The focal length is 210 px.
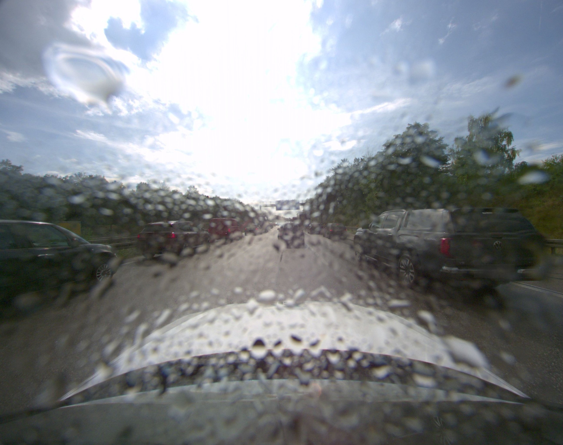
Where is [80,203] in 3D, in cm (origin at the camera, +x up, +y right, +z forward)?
(409, -4771, 4894)

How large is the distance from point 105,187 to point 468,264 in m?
79.9

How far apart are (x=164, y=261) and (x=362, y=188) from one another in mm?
37492

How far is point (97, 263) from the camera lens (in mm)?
5189

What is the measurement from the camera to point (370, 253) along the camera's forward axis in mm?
7098

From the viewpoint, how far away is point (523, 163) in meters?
34.1

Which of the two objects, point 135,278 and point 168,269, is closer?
point 135,278

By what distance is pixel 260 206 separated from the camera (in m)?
70.9

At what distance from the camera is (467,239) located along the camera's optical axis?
12.0 ft

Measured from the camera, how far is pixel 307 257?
29.6 ft

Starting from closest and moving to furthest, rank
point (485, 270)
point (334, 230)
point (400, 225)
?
1. point (485, 270)
2. point (400, 225)
3. point (334, 230)

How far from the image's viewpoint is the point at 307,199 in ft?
229

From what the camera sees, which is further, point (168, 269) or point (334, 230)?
point (334, 230)

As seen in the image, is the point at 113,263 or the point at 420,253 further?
the point at 113,263

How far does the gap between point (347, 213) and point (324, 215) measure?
2619 cm

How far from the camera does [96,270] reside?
5.12 meters

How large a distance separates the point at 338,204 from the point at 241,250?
68.3 meters

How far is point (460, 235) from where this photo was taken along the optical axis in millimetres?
3716

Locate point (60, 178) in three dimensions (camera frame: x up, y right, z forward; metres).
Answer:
(10.75, -57.75, 54.13)

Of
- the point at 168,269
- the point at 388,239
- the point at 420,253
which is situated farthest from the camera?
the point at 168,269

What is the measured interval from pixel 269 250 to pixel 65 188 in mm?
64248

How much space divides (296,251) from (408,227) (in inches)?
260

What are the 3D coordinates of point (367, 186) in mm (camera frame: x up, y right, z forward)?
(6443, 15568, 40170)
